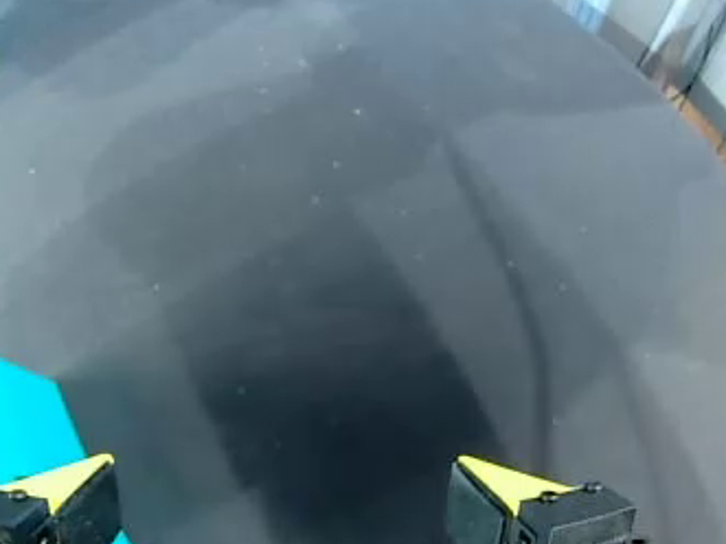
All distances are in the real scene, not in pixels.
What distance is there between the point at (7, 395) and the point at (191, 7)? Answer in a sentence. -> The Euclidean distance from the point at (7, 395) to the point at (191, 7) measures 43.7 cm.
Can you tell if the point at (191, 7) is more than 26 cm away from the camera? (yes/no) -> yes
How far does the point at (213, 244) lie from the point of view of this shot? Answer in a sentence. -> Along the camera's viewing axis, the point at (213, 244) is 31.3 cm out.
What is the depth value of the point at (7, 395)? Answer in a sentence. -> From the viewpoint of this photo, the point at (7, 395) is 19.5 cm away.
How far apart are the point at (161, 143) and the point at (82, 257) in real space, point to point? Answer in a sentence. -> The distance of the point at (161, 143) from the point at (82, 257) is about 11.6 cm.
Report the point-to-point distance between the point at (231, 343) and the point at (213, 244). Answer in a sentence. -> Taking depth into account, the point at (231, 343) and the point at (213, 244) are 7.4 cm apart.
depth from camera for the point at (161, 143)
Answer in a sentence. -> The estimated depth of the point at (161, 143) from the camera is 34.9 cm.
